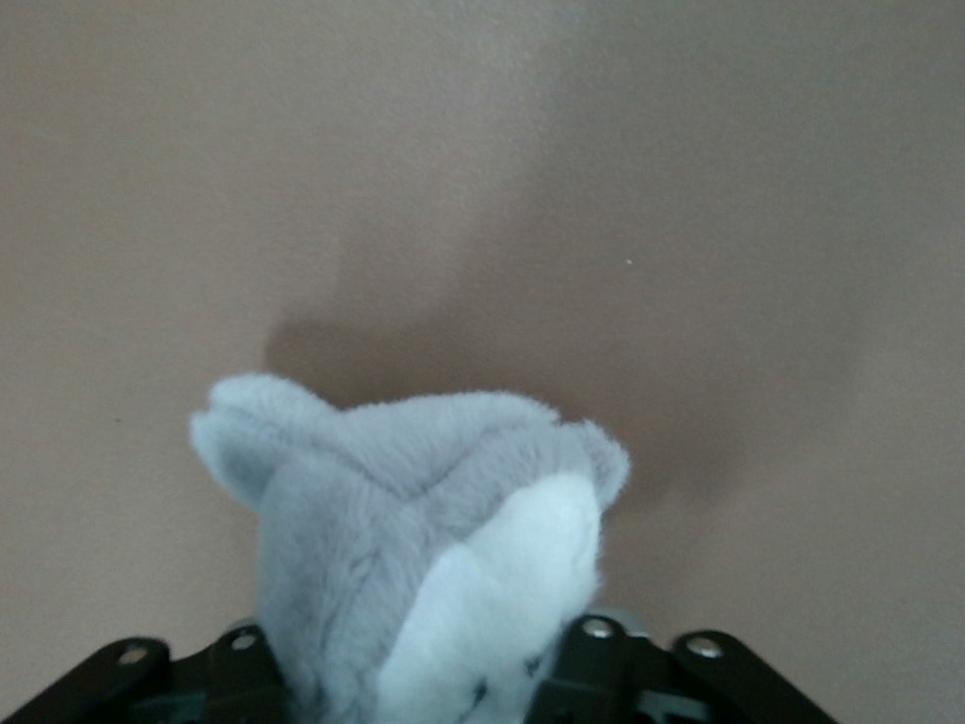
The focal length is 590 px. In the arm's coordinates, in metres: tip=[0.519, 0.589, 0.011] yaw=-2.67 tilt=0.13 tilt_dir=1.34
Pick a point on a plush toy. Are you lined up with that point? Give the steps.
Plush toy: pixel (424, 545)
Where the gripper would land: (451, 561)
Offset right in the image ≈ 0.000 m
Offset up in the image ≈ 0.029 m
Image right, in the arm's axes = (cos(yaw), sin(yaw)) = (cos(-2.67), sin(-2.67)) = (-0.891, -0.454)
Image up, in the arm's axes = (-sin(yaw), cos(yaw)) = (0.454, -0.891)
Move = offset right · image right + offset up · image up = 0.000 · (-0.891, -0.454) + 0.029 · (0.454, -0.891) = (0.013, -0.026) m
Goal = tip + move = (0.519, 0.589) + (0.013, -0.026) = (0.532, 0.563) m
Distance to move = √(0.013² + (-0.026)²) = 0.029 m
Lined up (within 0.02 m)? 0.029 ≥ 0.02, so no
